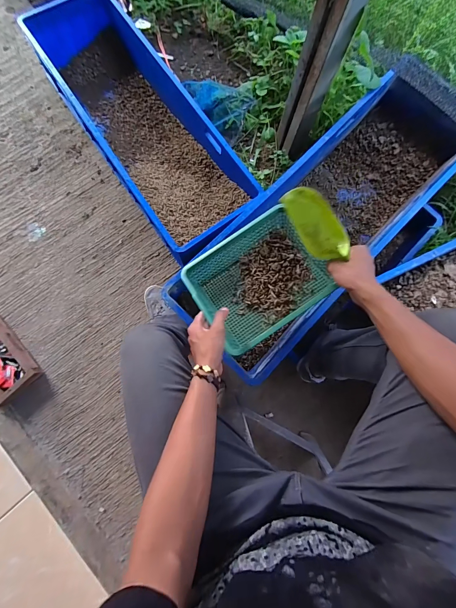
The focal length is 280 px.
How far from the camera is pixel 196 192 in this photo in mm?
976

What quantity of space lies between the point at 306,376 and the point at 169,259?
2.021 ft

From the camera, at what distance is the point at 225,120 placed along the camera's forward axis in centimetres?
106.0

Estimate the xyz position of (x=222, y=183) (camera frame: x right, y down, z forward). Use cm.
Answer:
(-2.0, -43.2, 98.0)

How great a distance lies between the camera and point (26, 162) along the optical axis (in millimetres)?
1055

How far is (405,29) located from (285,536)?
1.407m

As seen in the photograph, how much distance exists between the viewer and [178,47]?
1164 mm

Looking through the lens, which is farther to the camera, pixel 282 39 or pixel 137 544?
pixel 282 39

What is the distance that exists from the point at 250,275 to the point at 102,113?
98.3 cm

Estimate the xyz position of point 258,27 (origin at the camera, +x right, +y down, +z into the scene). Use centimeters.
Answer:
(11.4, -105.7, 102.6)

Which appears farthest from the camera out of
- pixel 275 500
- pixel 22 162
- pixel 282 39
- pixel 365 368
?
pixel 22 162

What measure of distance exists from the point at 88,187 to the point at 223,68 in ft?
2.485

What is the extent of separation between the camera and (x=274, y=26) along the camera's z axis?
0.980m

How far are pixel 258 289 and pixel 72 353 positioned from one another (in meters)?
0.720

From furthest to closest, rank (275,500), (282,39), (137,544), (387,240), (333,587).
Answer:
(282,39), (387,240), (275,500), (137,544), (333,587)

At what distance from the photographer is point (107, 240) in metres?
1.025

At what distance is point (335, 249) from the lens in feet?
1.548

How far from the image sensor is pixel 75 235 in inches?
40.17

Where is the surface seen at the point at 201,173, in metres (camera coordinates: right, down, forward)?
(-0.096, -0.478, 0.995)

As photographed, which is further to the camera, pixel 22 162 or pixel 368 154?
pixel 22 162

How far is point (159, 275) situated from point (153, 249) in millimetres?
100

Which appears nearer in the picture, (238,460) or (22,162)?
(238,460)

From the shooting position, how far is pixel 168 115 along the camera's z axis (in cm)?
106.2
